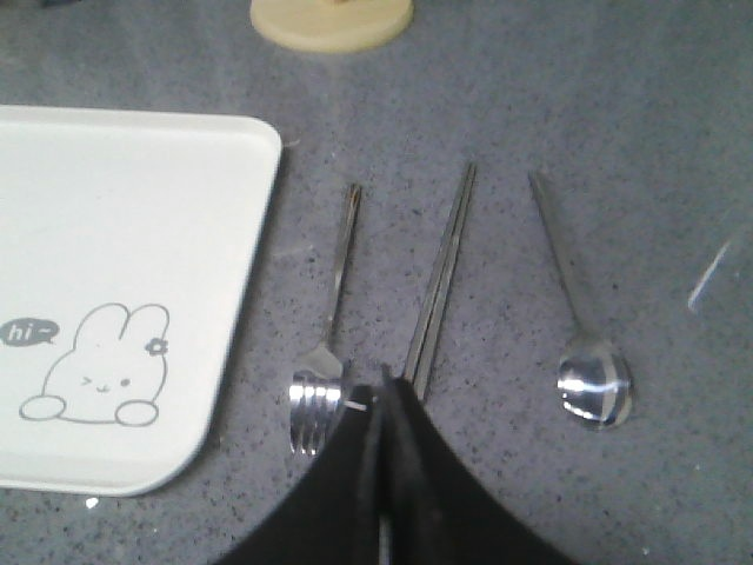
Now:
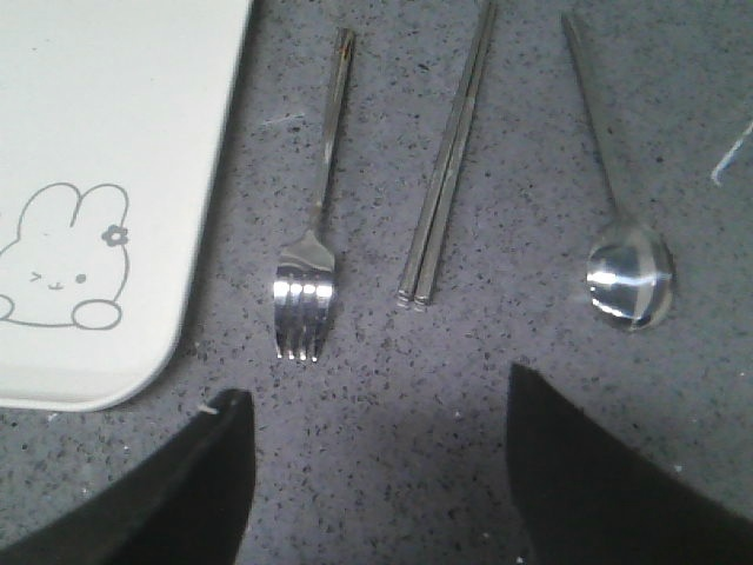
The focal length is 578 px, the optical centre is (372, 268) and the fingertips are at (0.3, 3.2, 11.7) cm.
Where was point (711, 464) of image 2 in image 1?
[674, 546]
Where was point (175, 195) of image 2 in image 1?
[209, 313]
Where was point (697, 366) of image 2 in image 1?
[657, 460]
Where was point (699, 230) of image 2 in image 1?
[652, 344]
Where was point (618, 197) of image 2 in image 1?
[581, 316]
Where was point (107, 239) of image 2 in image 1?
[149, 350]
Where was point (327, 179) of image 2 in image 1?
[337, 300]
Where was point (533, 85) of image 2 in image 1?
[507, 226]
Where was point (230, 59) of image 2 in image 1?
[260, 206]
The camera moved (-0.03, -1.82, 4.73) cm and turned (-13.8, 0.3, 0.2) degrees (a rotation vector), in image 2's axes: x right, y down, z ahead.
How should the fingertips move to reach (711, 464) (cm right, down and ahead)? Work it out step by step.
Match in image 1: (674, 546)
Lens distortion: small
Corrected for the turn = (674, 546) rotated by (13.8, -0.3, -0.2) degrees = (647, 388)
Disparity in y = 388 − 464 = -76 px
Pixels from centre = 388 − 268 = 120 px
Depth = (focal length × move down − pixels from centre × move ahead) / disparity = (578 × (-1.82) − 120 × 4.73) / (-76) = (-1051.96 − 567.6) / (-76) = -1619.56 / (-76) = 21.3 cm
Right of the camera ≈ 12.3 cm
Down from the camera ≈ 7.1 cm
Offset = (right, down, depth) − fingertips = (12.3, 7.1, 21.3) − (0.3, 3.2, 11.7) = (12.0, 3.9, 9.6) cm
Would the fingertips close on that exact spot? no
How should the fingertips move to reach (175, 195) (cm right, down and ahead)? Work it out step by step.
Match in image 1: (209, 313)
Lens distortion: small
Corrected for the turn = (209, 313) rotated by (13.8, -0.3, -0.2) degrees = (204, 173)
Disparity in x = 204 − 175 = 29 px
Pixels from centre = 204 − 372 = -168 px
Depth = (focal length × move right − pixels from centre × move ahead) / disparity = (578 × (-0.03) − (-168) × 4.73) / 29 = (-17.34 − (-794.64)) / 29 = 777.3 / 29 = 26.8 cm
Right of the camera = (x − centre x) × depth / focal length = (175 − 372) × 26.8 / 578 = -9.1 cm
Down from the camera = (y − centre y) × depth / focal length = (195 − 268) × 26.8 / 578 = -3.4 cm
Offset = (right, down, depth) − fingertips = (-9.1, -3.4, 26.8) − (0.3, 3.2, 11.7) = (-9.4, -6.6, 15.1) cm
Would the fingertips close on that exact spot? no
